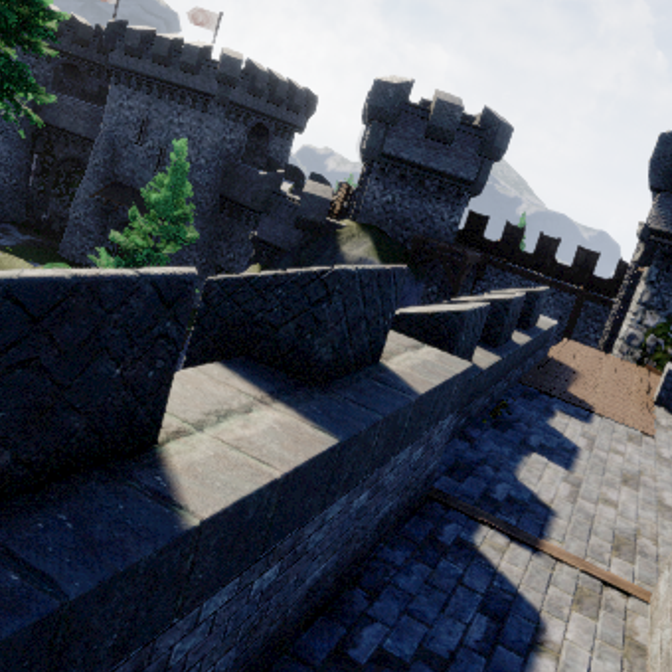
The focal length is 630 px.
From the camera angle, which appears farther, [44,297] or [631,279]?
[631,279]

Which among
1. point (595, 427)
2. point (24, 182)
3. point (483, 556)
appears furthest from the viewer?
point (24, 182)

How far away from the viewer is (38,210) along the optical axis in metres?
56.3

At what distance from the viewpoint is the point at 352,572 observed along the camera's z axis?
18.9 ft

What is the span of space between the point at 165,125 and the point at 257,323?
44294mm

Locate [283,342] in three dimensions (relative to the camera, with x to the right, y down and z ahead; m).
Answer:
(-0.39, 0.04, 5.14)

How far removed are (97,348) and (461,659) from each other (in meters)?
3.89

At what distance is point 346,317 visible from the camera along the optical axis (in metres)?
5.15

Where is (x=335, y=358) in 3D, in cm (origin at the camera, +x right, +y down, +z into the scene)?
(2, 17, 526)

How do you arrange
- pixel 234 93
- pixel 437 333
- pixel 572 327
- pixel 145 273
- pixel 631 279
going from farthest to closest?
pixel 234 93 → pixel 572 327 → pixel 631 279 → pixel 437 333 → pixel 145 273

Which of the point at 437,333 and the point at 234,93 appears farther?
the point at 234,93

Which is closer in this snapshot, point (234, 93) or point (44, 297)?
point (44, 297)

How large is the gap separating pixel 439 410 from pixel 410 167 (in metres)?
25.2

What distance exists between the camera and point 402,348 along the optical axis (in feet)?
22.7

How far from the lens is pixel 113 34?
45.9 meters

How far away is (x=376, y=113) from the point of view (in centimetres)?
2896

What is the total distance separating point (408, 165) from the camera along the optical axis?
29775 millimetres

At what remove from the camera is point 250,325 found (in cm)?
527

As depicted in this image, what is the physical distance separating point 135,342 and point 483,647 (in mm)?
3991

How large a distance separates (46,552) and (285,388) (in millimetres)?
2426

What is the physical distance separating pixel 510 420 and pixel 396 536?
5.20 meters

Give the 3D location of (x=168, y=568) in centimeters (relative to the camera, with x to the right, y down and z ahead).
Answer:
(-71, 101, 292)

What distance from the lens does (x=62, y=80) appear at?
6040 centimetres
